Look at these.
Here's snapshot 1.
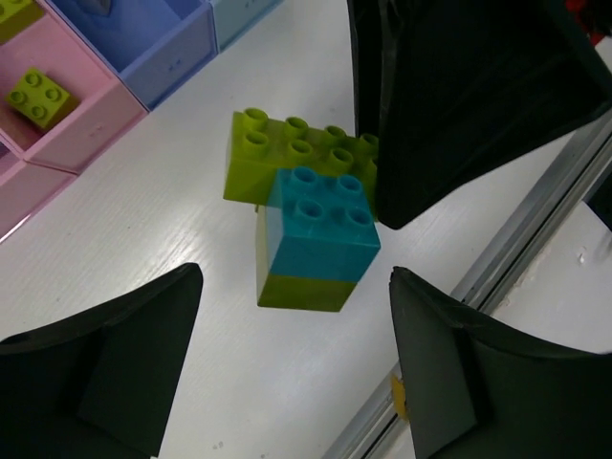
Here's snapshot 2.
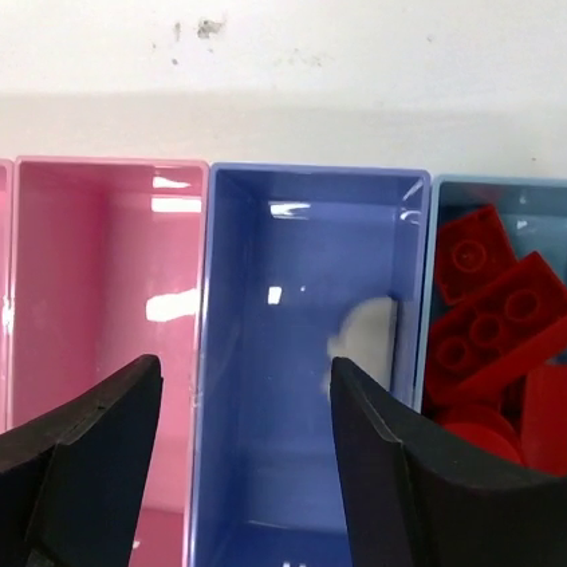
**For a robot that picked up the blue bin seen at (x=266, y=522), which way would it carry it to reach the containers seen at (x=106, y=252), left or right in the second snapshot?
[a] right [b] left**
b

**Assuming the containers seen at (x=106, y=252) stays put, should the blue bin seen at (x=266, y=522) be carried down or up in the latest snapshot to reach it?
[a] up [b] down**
a

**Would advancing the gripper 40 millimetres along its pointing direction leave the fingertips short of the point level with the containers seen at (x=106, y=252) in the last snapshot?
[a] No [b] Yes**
b

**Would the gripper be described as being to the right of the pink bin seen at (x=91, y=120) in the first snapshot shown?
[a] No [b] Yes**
b

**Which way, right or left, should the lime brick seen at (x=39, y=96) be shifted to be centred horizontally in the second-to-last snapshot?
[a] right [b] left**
a

